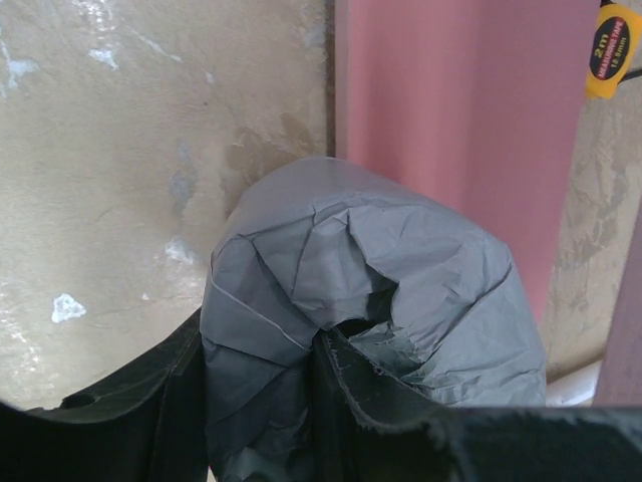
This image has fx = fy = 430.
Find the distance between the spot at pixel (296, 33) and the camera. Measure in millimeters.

Around 239 mm.

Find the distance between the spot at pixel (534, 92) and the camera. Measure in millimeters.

Around 284 mm.

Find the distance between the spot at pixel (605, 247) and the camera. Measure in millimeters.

Around 415 mm.

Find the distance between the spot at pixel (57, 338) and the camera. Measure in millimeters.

Around 230 mm.

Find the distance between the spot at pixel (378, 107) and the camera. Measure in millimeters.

Around 241 mm.

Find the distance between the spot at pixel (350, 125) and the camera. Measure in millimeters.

Around 238 mm.

